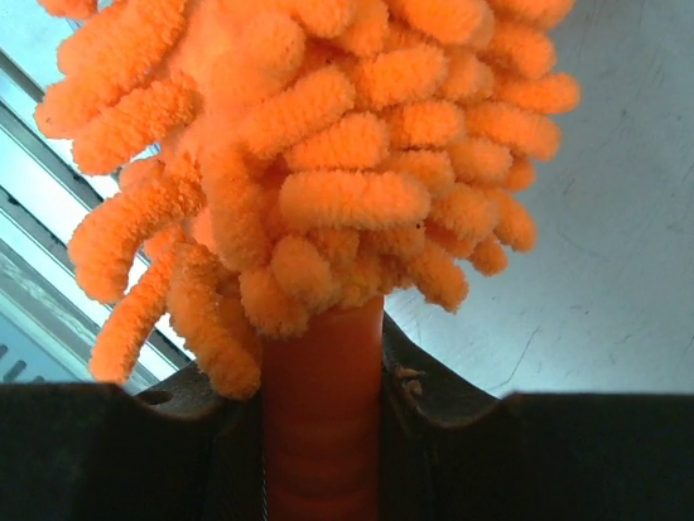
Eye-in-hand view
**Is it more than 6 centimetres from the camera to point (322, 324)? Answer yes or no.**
Yes

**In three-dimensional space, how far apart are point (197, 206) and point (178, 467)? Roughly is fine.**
About 4 centimetres

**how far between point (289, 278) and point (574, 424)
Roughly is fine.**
About 5 centimetres

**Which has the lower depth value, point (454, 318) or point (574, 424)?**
Point (574, 424)

